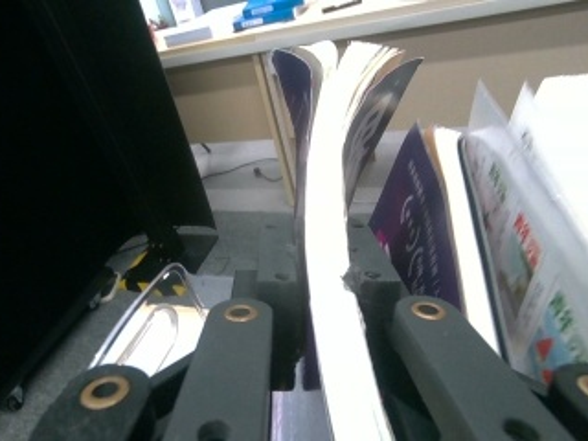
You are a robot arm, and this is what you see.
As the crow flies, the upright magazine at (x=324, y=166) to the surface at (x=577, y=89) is 12.8cm.
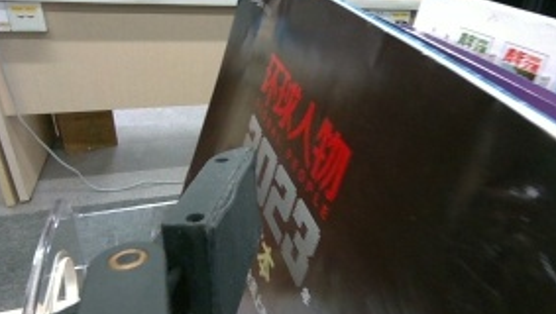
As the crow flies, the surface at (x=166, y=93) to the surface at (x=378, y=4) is 79.8cm.
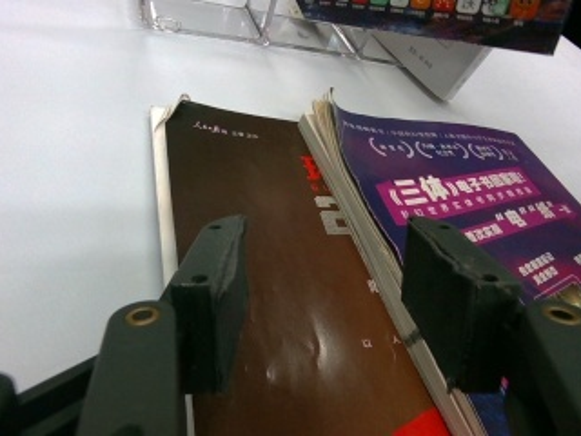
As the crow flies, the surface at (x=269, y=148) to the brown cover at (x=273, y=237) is 5.7cm.
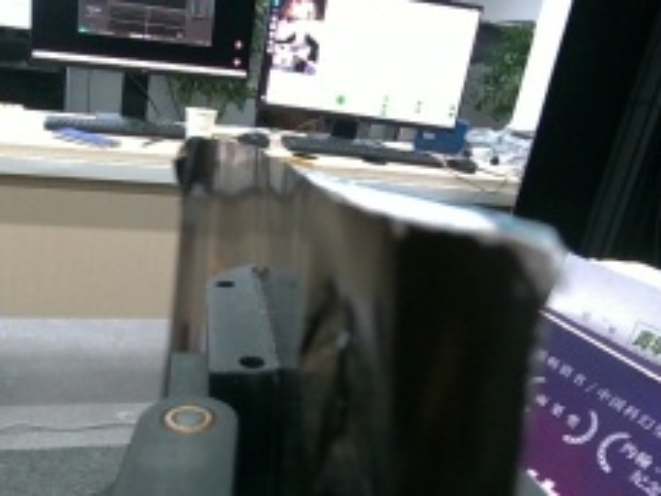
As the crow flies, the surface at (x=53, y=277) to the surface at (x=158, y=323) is 89.6cm.
